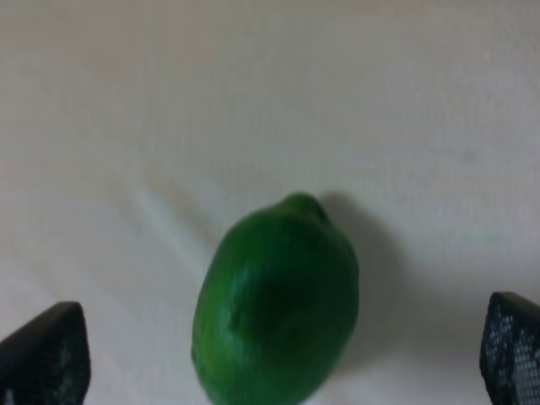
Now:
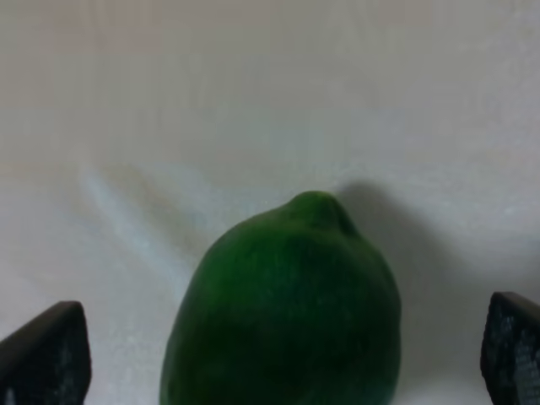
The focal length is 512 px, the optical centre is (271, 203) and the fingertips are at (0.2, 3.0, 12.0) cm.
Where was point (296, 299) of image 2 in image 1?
[290, 254]
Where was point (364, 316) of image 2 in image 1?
[336, 267]
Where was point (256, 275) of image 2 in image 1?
[263, 238]
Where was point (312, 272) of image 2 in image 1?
[300, 237]
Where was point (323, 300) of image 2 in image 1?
[308, 255]
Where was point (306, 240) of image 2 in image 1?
[296, 218]
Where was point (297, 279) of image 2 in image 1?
[289, 243]
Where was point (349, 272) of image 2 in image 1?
[325, 239]
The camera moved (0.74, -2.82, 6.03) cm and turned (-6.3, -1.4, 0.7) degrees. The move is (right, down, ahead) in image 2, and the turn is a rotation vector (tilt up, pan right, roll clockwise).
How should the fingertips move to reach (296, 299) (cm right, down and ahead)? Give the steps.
Same point in image 1: (290, 254)
Lens distortion: small
Without the rotation = (290, 254) rotated by (6.3, 1.4, -0.7) degrees = (303, 197)
Parallax in y = 197 - 299 = -102 px
Pixels from centre = 197 - 203 = -6 px
Depth = (focal length * move down - pixels from centre * move ahead) / parallax = (512 * (-2.82) - (-6) * 6.03) / (-102) = (-1443.84 - (-36.18)) / (-102) = -1407.66 / (-102) = 13.8 cm
Right of the camera = (x - centre x) * depth / focal length = (296 - 271) * 13.8 / 512 = 0.7 cm
Down from the camera = (y - centre y) * depth / focal length = (299 - 203) * 13.8 / 512 = 2.6 cm
From the fingertips = (right, down, depth) - fingertips = (0.7, 2.6, 13.8) - (0.2, 3.0, 12.0) = (0.5, -0.4, 1.8) cm
Between the fingers? no
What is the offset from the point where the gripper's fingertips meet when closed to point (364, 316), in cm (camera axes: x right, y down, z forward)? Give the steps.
Same point in image 1: (336, 267)
Lens distortion: small
Without the rotation = (336, 267) rotated by (6.3, 1.4, -0.7) degrees = (349, 210)
Parallax in y = 210 - 316 = -106 px
Pixels from centre = 210 - 203 = 7 px
Depth = (focal length * move down - pixels from centre * move ahead) / parallax = (512 * (-2.82) - 7 * 6.03) / (-106) = (-1443.84 - 42.21) / (-106) = -1486.05 / (-106) = 14.0 cm
Right of the camera = (x - centre x) * depth / focal length = (364 - 271) * 14.0 / 512 = 2.5 cm
Down from the camera = (y - centre y) * depth / focal length = (316 - 203) * 14.0 / 512 = 3.1 cm
From the fingertips = (right, down, depth) - fingertips = (2.5, 3.1, 14.0) - (0.2, 3.0, 12.0) = (2.3, 0.1, 2.0) cm
Between the fingers? no
